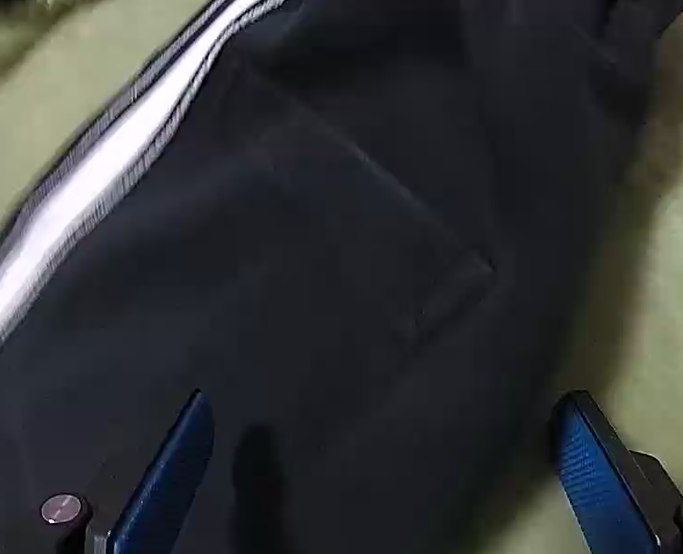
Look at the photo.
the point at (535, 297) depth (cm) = 10.6
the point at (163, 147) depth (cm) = 21.4
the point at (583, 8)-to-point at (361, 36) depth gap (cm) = 5.1
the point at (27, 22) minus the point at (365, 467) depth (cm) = 50.9
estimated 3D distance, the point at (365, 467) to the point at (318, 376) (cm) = 2.5
